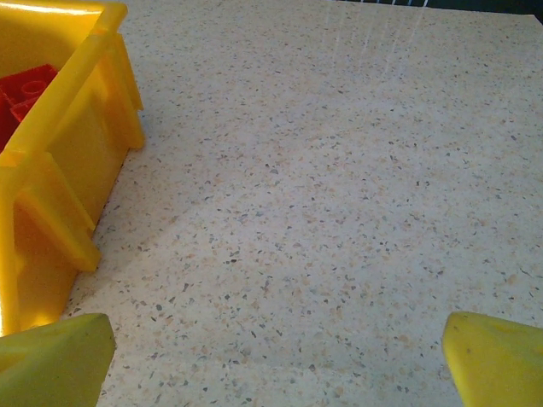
Operator: More than 30 centimetres between the camera and the yellow bin located at (x=73, y=161)? Write 1 for yes and 0 for no.
Robot: 0
Operator: How much more depth does the spot at (x=323, y=182) have than the spot at (x=427, y=336)? Write numbers in words.
Robot: six centimetres
Operator: What depth does the camera see the spot at (x=314, y=302) at? Write numbers in words.
Robot: seventeen centimetres
Operator: How far away does the spot at (x=189, y=142) sit from the point where this was shot? Write numbers in words.
Robot: twenty-three centimetres
Operator: Farther one, the spot at (x=504, y=305) or the spot at (x=226, y=362)?
Robot: the spot at (x=504, y=305)
Operator: camera to the spot at (x=159, y=366) distance pls
Write numbers in words.
Robot: fifteen centimetres
